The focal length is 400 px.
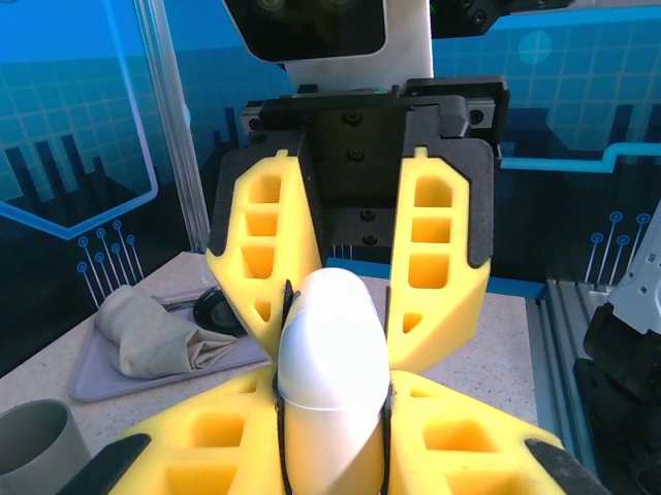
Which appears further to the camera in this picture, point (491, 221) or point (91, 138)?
point (91, 138)

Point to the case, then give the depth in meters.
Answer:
[331, 350], 0.068 meters

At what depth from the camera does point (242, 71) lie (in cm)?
74.1

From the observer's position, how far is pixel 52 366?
58.3 cm

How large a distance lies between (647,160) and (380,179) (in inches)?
24.61

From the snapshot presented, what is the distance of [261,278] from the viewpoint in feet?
0.410

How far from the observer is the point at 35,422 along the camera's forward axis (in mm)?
370

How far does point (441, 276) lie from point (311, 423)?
5.8 cm

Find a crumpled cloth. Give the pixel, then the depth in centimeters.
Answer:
(156, 336), 58.9 centimeters

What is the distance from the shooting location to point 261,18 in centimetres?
11.5

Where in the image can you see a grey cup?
(35, 449)

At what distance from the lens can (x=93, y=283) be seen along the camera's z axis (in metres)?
0.700

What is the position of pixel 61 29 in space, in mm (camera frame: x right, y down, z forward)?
(-410, -332, 607)

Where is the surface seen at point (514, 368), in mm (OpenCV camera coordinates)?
(243, 160, 525)

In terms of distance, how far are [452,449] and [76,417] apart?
1.885 feet

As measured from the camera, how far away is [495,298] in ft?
2.190

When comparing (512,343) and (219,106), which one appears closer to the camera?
(512,343)

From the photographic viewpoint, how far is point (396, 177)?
151mm

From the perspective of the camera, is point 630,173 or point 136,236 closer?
point 630,173

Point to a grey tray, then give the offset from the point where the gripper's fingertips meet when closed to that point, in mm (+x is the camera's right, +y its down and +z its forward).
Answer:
[88,381], offset (-334, 150, 454)

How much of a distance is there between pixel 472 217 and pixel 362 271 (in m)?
0.687
